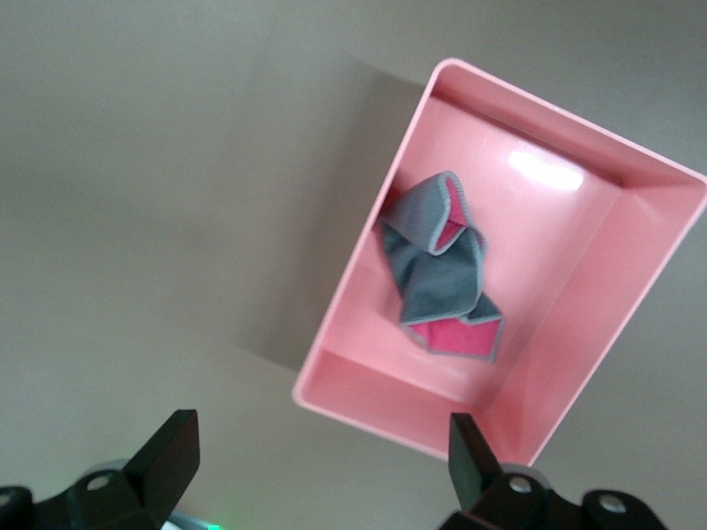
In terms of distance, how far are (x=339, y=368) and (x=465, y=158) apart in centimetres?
25.6

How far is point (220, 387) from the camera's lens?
503 mm

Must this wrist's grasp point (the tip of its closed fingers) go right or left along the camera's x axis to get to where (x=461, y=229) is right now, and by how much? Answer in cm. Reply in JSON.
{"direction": "right", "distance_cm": 10.7}

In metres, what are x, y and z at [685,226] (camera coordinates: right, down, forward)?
(0.255, -0.031, 0.328)

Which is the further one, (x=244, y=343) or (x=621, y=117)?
(x=244, y=343)

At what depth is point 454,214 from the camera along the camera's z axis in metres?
0.384

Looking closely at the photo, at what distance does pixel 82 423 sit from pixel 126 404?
0.221 feet

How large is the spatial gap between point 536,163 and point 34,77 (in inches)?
19.35

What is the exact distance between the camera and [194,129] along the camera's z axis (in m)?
0.417

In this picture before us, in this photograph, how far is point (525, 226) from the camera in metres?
0.435

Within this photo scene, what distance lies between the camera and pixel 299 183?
0.430 meters

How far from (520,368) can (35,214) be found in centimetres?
55.0

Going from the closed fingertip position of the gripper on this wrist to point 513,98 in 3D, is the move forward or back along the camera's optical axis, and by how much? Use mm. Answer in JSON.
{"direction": "forward", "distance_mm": 158}

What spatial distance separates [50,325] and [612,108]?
637 millimetres

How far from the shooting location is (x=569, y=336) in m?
0.415

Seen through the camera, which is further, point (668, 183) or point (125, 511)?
point (668, 183)

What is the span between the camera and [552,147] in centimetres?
40.8

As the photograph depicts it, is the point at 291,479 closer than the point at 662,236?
No

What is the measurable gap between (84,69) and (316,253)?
283 millimetres

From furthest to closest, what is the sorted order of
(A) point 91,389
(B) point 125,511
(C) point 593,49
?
1. (A) point 91,389
2. (C) point 593,49
3. (B) point 125,511

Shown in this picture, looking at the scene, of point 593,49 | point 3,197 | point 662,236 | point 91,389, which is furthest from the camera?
point 91,389

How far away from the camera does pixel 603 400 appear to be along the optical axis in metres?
0.490

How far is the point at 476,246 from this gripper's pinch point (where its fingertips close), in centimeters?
28.4

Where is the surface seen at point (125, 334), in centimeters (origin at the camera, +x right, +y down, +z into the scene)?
(-26.4, 7.7, 48.6)

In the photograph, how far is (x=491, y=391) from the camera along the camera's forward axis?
494 millimetres

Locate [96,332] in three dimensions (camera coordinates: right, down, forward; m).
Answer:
(-0.298, 0.076, 0.487)

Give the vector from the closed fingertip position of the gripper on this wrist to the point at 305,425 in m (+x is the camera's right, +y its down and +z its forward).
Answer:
(-0.051, 0.133, 0.352)
